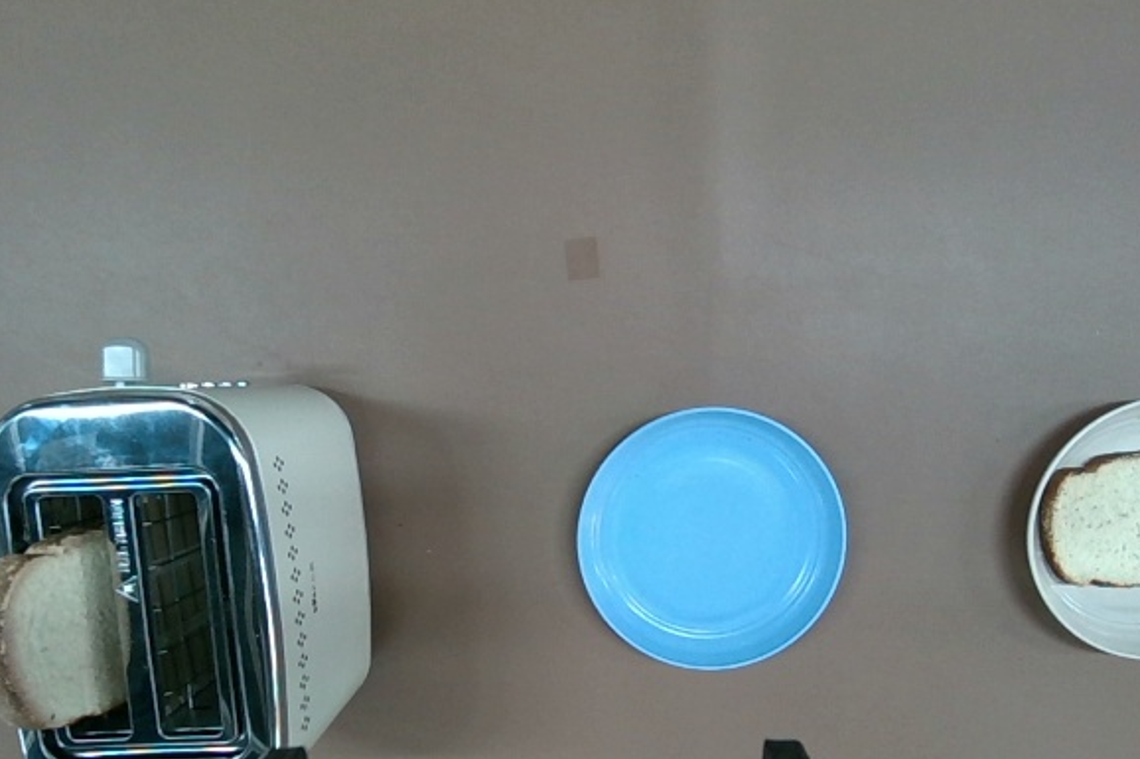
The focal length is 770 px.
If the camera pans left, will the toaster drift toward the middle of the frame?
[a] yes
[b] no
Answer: a
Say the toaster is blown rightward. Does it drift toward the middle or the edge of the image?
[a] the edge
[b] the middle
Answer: b
